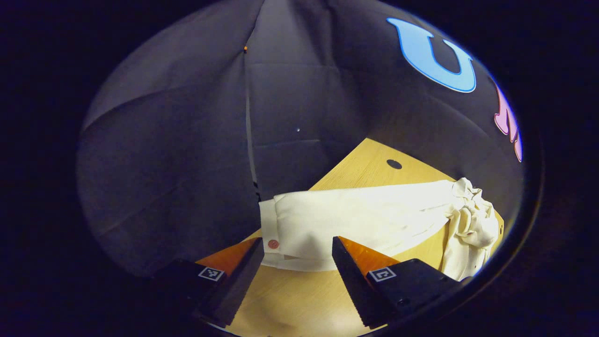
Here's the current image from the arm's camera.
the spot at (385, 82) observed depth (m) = 0.330
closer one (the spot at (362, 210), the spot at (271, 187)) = spot at (362, 210)
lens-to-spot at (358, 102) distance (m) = 0.444
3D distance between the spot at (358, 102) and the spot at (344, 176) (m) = 0.318
